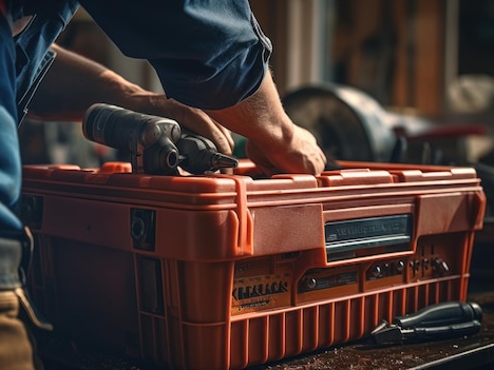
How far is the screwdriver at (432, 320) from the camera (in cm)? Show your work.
Edge pixels: (370, 333), (483, 314)
True span across the line of sight ≈ 16.3 cm
Apparent span = √((483 - 370)² + (333 - 314)²) = 115 px
Focal length ≈ 710 px
Distance from the camera = focal length · true span / apparent span = 710 · 16.3 / 115 = 100.6 cm
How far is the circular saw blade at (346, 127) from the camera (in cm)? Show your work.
Edge pixels: (290, 117), (393, 125)
True span across the line of sight ≈ 25.1 cm
Apparent span = √((393 - 290)² + (125 - 117)²) = 103 px
Distance from the camera = focal length · true span / apparent span = 710 · 25.1 / 103 = 173.0 cm
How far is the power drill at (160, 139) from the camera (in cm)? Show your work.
Edge pixels: (82, 128), (237, 165)
True span across the line of sight ≈ 20.4 cm
Apparent span = √((237 - 82)² + (165 - 128)²) = 159 px
Distance from the camera = focal length · true span / apparent span = 710 · 20.4 / 159 = 91.1 cm
